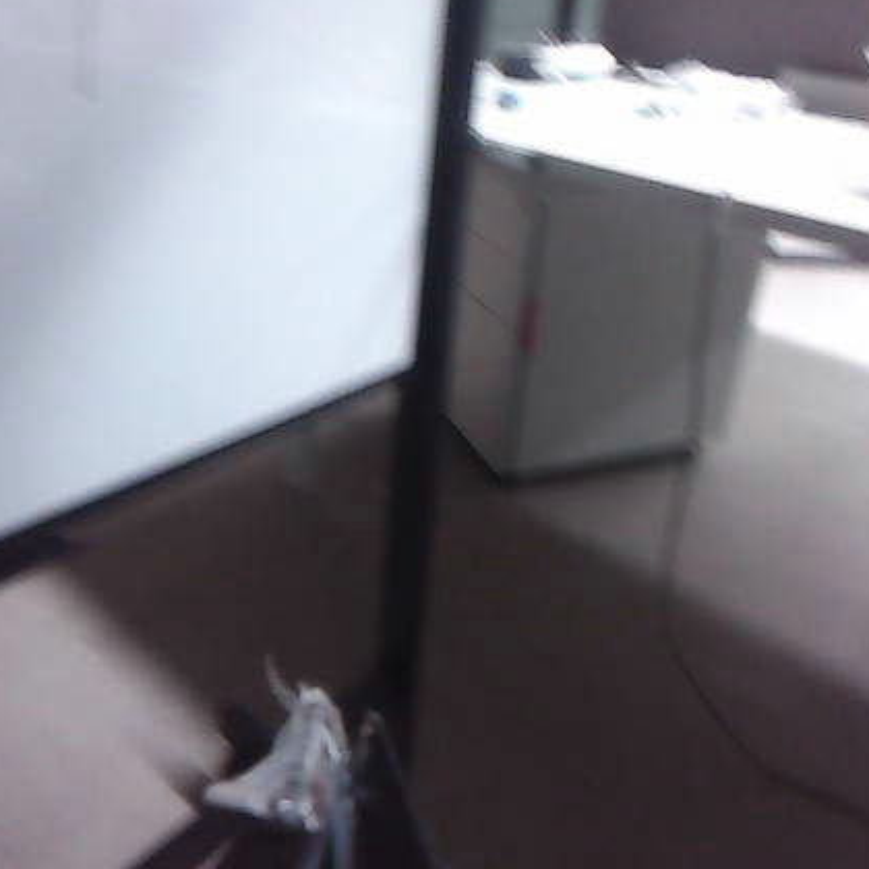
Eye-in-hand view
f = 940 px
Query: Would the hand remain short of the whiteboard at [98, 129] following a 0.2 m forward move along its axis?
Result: yes
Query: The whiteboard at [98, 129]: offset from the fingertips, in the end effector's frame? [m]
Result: left: 0.165 m, down: 0.043 m, forward: 0.410 m
